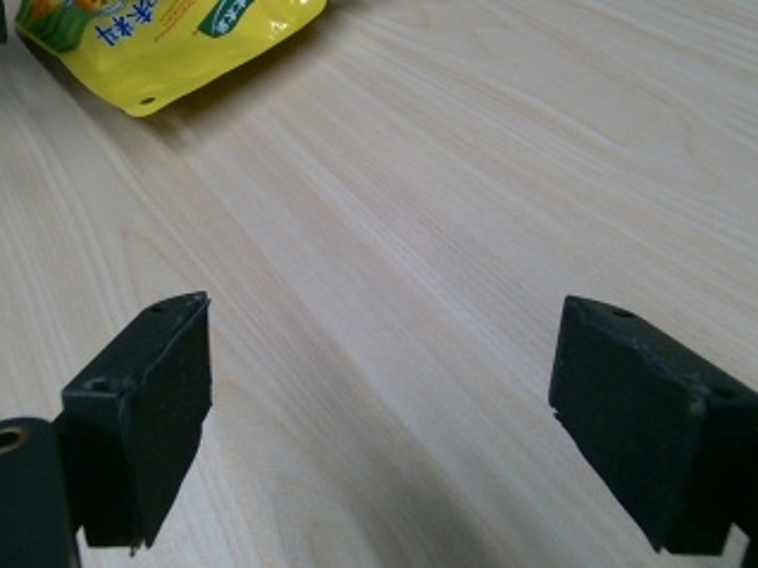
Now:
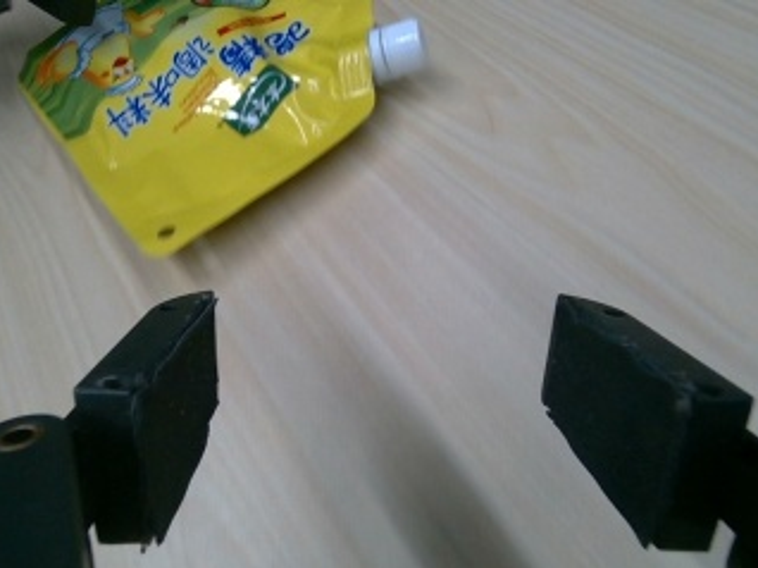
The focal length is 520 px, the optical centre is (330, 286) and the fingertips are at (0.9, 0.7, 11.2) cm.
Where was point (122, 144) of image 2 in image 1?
[109, 51]
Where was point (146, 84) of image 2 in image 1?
[130, 7]
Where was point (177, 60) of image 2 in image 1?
out of view
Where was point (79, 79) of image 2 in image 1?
[70, 7]
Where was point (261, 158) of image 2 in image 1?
[229, 50]
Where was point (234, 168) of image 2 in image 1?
[206, 58]
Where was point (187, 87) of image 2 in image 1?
[166, 6]
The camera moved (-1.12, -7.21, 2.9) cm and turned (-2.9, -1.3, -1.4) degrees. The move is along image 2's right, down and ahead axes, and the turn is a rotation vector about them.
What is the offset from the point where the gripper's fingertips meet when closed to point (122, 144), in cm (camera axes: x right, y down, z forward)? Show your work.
Match in image 1: (109, 51)
Lens distortion: small
With the camera's turn undone = (109, 51) rotated by (2.9, 1.3, 1.4) degrees = (124, 16)
Parallax in y = 16 − 144 = -128 px
Pixels from centre = 16 − 286 = -270 px
Depth = (focal length × move down − pixels from centre × move ahead) / parallax = (520 × (-7.21) − (-270) × 2.9) / (-128) = (-3749.2 − (-783)) / (-128) = -2966.2 / (-128) = 23.2 cm
Right of the camera = (x − centre x) × depth / focal length = (122 − 330) × 23.2 / 520 = -9.3 cm
Down from the camera = (y − centre y) × depth / focal length = (144 − 286) × 23.2 / 520 = -6.3 cm
From the fingertips = (right, down, depth) − fingertips = (-9.3, -6.3, 23.2) − (0.9, 0.7, 11.2) = (-10.2, -7.0, 12.0) cm
Between the fingers? no
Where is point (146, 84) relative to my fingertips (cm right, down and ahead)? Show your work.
Match in image 1: (130, 7)
Lens distortion: small
With the camera's turn undone = (130, 7) rotated by (2.9, 1.3, 1.4) degrees = (145, -30)
Parallax in y = -30 − 84 = -114 px
Pixels from centre = -30 − 286 = -316 px
Depth = (focal length × move down − pixels from centre × move ahead) / parallax = (520 × (-7.21) − (-316) × 2.9) / (-114) = (-3749.2 − (-916.4)) / (-114) = -2832.8 / (-114) = 24.8 cm
Right of the camera = (x − centre x) × depth / focal length = (146 − 330) × 24.8 / 520 = -8.8 cm
Down from the camera = (y − centre y) × depth / focal length = (84 − 286) × 24.8 / 520 = -9.6 cm
From the fingertips = (right, down, depth) − fingertips = (-8.8, -9.6, 24.8) − (0.9, 0.7, 11.2) = (-9.7, -10.3, 13.6) cm
Between the fingers? no
